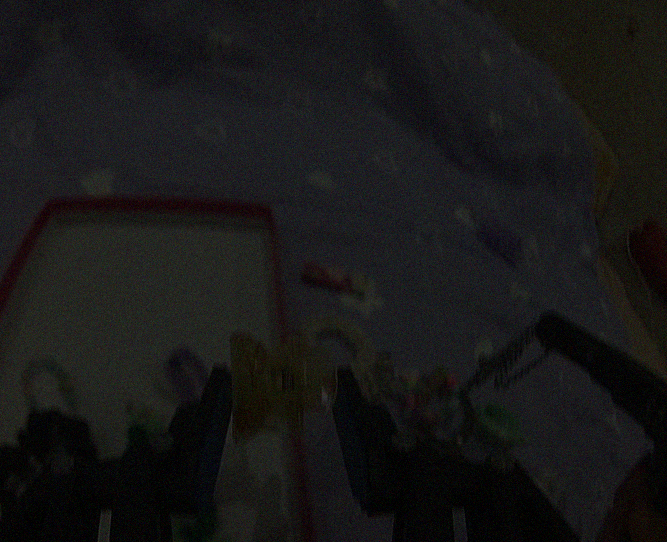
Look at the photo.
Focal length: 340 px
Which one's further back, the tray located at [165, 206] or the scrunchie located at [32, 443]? tray
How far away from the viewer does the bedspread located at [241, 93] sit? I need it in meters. 0.401
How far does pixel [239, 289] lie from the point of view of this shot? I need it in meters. 0.255
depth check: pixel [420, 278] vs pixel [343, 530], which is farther pixel [420, 278]
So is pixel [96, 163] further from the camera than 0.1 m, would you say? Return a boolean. True
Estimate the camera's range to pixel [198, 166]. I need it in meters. 0.325
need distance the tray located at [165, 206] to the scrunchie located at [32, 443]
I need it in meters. 0.218
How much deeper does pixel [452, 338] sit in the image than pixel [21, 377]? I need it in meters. 0.165
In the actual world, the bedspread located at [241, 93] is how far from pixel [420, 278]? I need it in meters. 0.327
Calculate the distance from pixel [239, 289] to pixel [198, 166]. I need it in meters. 0.159
